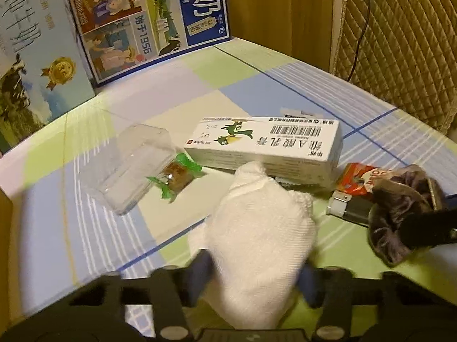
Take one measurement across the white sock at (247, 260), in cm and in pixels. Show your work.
Physical size ≈ 8.1 cm
Edges: (214, 310), (294, 190)
Apparent size = √((294 - 214)² + (310 - 190)²) = 144 px
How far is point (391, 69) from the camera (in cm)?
61.9
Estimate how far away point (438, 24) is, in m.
0.433
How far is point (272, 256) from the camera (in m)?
0.129
